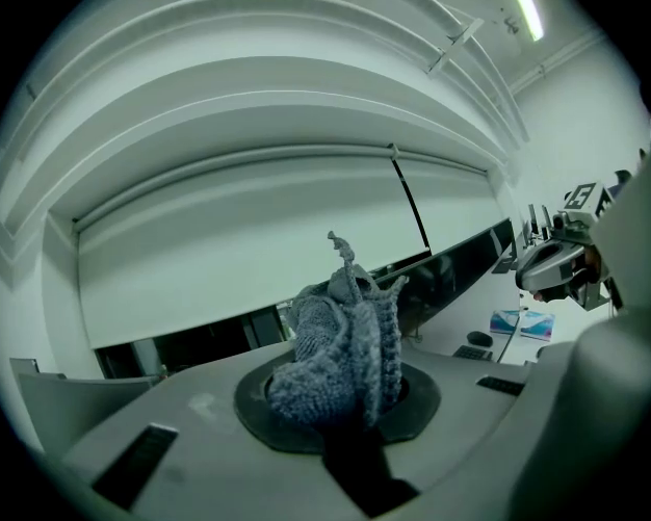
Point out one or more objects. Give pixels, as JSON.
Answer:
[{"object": "bunched grey-blue cloth", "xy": [341, 337]}]

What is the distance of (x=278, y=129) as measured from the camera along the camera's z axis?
0.462 metres

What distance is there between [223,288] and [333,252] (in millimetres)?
397

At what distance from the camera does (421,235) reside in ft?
2.378

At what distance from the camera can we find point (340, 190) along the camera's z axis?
0.615 m

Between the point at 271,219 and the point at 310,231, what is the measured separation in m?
0.141

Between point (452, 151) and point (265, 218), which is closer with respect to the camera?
point (265, 218)

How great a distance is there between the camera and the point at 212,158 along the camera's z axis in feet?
1.466

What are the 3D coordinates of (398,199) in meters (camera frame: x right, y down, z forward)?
(0.364, -0.305, 0.708)

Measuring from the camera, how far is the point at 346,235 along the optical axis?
596 millimetres

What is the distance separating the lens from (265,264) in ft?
1.641

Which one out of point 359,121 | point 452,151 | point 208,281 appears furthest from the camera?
point 452,151

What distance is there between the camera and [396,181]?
2.371 ft

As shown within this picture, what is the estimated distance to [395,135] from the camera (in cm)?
63.0

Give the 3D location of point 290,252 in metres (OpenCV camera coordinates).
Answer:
(-0.119, -0.028, 0.528)

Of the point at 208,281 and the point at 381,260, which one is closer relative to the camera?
the point at 208,281

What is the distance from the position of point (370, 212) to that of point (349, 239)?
167 mm

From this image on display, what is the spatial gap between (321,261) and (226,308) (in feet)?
1.177
